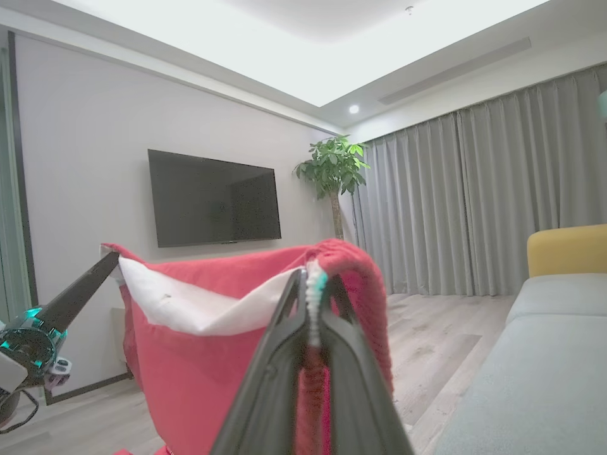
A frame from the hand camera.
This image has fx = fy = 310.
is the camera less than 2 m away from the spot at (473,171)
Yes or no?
No.

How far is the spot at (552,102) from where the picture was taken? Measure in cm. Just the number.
291

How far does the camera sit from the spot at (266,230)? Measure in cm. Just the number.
299

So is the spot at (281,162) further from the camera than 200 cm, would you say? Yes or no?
Yes.

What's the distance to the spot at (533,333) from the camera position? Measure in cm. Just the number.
102

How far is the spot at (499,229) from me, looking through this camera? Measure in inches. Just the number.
125

